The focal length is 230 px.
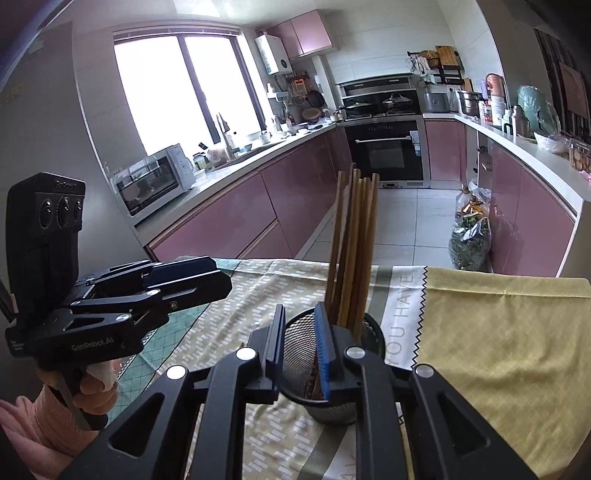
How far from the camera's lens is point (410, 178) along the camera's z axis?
206.0 cm

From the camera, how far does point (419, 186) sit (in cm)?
205.9

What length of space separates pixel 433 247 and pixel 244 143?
167.1 cm

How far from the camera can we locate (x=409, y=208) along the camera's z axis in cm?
182.3

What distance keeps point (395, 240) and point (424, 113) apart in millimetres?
1310

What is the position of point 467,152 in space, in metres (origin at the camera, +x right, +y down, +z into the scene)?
(1.453, -0.881, 1.383)

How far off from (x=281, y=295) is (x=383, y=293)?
15.7 centimetres

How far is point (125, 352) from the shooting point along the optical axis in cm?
7.6

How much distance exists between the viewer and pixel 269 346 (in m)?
0.09

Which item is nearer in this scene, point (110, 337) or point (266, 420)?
point (110, 337)

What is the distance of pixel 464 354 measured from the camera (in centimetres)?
18.2

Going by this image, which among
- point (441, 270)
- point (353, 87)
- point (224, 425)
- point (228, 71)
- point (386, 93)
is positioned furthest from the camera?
point (353, 87)

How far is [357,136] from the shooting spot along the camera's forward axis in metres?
2.03

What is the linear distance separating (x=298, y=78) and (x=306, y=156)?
1.48m

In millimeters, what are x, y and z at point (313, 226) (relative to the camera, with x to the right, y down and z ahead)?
(127, -228, 1767)

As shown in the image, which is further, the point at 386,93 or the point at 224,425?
the point at 386,93

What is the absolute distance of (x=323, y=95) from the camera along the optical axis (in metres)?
2.30

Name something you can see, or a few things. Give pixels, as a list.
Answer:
- pink sleeve (44, 425)
